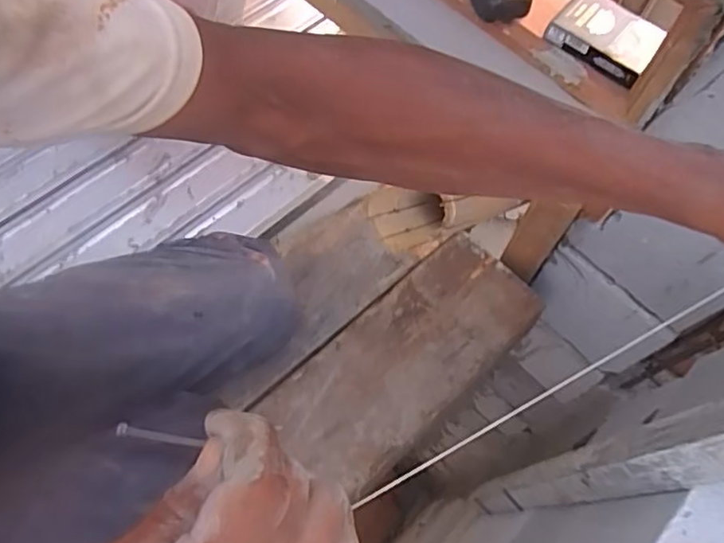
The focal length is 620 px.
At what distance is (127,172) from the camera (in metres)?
0.85

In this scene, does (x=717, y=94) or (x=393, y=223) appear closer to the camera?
(x=717, y=94)

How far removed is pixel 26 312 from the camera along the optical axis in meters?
0.55

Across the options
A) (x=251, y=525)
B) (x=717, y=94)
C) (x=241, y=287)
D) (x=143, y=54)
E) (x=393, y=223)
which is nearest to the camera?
(x=251, y=525)

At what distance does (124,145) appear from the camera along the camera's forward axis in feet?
2.81

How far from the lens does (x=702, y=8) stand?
0.38m

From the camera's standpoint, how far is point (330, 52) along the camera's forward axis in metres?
0.32

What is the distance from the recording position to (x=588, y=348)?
831 mm

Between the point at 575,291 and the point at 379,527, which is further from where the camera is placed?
the point at 379,527

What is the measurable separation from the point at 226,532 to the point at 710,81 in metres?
0.43

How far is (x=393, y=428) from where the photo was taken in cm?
70.5

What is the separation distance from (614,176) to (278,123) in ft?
0.57

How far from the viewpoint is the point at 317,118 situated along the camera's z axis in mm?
321

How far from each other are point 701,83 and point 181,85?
1.229ft

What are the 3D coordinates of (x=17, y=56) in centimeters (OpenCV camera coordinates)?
(-13.4, -8.4, 23.6)

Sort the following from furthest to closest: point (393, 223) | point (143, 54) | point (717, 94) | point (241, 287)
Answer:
point (241, 287) → point (393, 223) → point (717, 94) → point (143, 54)

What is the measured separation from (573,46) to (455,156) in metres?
0.26

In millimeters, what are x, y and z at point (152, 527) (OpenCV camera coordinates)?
(-78, 95, 247)

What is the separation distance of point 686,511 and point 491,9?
0.41 metres

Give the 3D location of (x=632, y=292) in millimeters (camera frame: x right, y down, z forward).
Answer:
(301, 21, 685)

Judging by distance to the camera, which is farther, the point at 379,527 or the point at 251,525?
the point at 379,527

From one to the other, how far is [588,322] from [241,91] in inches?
23.62

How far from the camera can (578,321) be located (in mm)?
794
